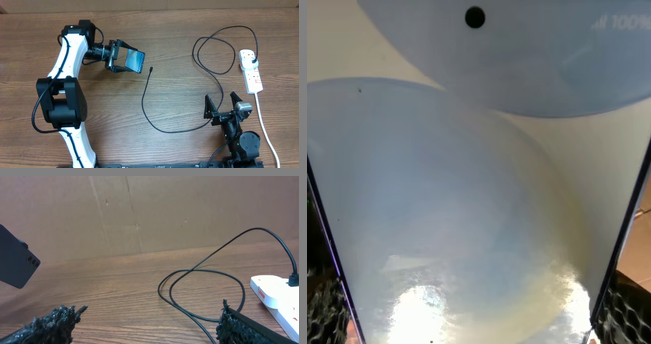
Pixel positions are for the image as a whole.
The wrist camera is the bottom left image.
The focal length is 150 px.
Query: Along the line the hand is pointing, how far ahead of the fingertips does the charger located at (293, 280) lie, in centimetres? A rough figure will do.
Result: 15 centimetres more.
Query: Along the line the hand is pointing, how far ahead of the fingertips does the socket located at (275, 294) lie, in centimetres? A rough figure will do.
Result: 14 centimetres more.
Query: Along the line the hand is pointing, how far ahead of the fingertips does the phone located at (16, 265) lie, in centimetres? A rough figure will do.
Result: 20 centimetres more.
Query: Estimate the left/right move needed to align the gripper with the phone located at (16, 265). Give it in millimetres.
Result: That's 267 millimetres to the left.
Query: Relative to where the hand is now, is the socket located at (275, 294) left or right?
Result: I'd say right.
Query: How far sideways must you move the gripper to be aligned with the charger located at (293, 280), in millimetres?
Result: About 246 millimetres to the right, I think.
